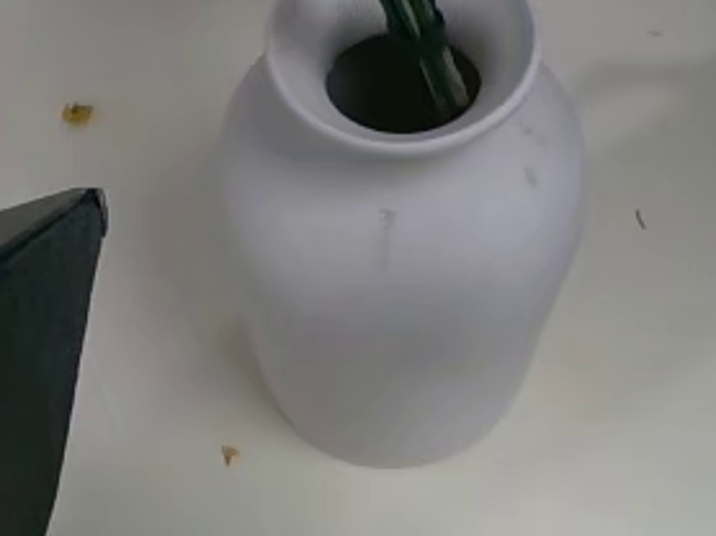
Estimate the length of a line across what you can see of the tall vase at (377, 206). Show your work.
Real size ≈ 6.6 cm
Opposite edges: (222, 206), (583, 206)
Size in the image = 583 - 222 = 361 px
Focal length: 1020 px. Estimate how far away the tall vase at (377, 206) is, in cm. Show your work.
Depth = focal length · real size / size in the image = 1020 · 6.6 / 361 = 18.6 cm
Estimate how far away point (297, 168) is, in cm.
17.0
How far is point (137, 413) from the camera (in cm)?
26.8
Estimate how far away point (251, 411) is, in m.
0.267
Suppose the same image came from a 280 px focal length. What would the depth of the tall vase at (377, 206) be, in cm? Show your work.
Depth = focal length · real size / size in the image = 280 · 6.6 / 361 = 5.1 cm
